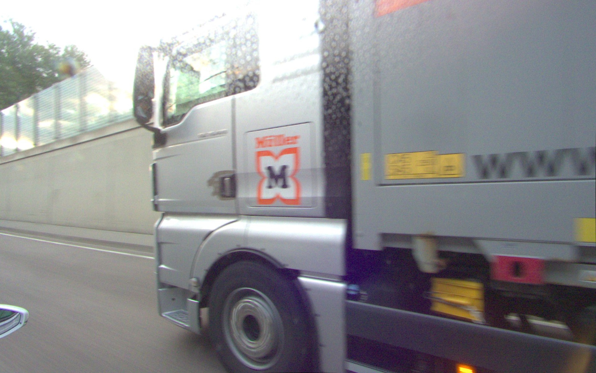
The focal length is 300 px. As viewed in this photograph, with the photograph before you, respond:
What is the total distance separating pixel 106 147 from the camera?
12.1m

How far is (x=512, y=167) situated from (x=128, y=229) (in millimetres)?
11941

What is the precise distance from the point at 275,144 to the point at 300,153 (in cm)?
20

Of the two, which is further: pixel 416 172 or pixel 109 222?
pixel 109 222

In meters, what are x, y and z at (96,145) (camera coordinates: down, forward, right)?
(-1.84, 12.54, -8.30)

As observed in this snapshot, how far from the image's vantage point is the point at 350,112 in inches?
66.4

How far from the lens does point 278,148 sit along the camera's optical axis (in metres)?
2.21

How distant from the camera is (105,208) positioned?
11.9 m

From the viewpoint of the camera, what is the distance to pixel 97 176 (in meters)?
12.4

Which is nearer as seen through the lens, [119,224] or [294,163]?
[294,163]

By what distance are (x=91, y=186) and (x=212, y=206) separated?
12.7 meters

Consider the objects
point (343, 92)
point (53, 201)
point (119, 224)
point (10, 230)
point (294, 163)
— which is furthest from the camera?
point (53, 201)

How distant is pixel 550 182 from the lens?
135 cm

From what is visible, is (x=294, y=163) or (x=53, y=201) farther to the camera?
(x=53, y=201)

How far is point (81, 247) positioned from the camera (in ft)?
28.3

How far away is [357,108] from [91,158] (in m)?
14.0

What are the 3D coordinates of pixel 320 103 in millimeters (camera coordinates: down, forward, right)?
(-569, 2030, 148)

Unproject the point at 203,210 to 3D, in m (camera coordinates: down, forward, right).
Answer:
(0.15, 2.56, -0.80)

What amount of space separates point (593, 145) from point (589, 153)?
0.11 feet

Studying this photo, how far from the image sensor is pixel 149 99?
2732 mm

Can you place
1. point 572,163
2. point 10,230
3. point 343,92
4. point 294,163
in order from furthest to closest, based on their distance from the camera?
point 10,230
point 294,163
point 343,92
point 572,163

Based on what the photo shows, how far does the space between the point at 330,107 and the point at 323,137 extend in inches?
8.7

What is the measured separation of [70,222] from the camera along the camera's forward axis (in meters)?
13.3
